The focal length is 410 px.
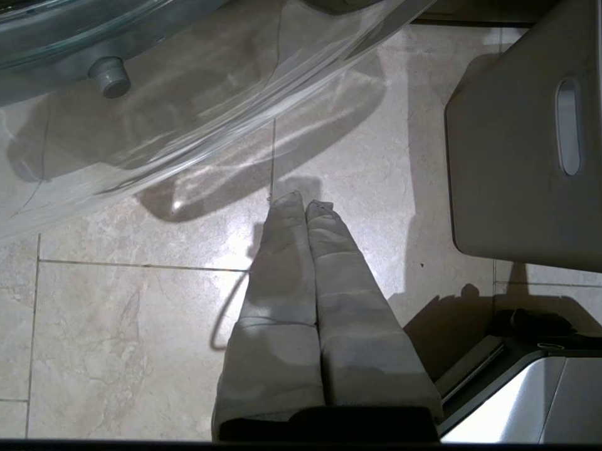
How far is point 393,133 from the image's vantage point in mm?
636

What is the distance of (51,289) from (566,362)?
2.103 feet

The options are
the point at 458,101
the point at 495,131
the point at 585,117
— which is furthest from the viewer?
the point at 458,101

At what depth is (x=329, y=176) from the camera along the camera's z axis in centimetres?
62.5

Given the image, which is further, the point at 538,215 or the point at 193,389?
the point at 193,389

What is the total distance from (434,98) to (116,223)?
519 millimetres

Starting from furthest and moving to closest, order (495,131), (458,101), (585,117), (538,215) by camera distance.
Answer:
(458,101), (495,131), (538,215), (585,117)

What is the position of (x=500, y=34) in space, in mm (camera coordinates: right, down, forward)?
(304, -294, 658)

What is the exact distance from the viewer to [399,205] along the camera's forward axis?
2.077 feet

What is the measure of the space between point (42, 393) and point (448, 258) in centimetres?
64.6

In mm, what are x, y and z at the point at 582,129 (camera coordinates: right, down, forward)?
(225, -77, 347)

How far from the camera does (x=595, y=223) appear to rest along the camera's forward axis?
1.132 ft

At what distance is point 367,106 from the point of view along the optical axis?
63.3 cm

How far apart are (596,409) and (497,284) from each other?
0.894ft

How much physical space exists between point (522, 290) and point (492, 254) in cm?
15.3

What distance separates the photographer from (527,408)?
1.205ft

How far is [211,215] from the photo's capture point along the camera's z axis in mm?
608

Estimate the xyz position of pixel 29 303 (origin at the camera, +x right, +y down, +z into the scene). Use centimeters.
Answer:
(-40.9, 11.8, 58.3)

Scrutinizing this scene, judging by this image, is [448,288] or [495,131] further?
[448,288]

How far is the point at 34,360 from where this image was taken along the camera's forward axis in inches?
22.90

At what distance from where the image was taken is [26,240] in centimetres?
59.0

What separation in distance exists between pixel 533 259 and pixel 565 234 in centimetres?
6.9
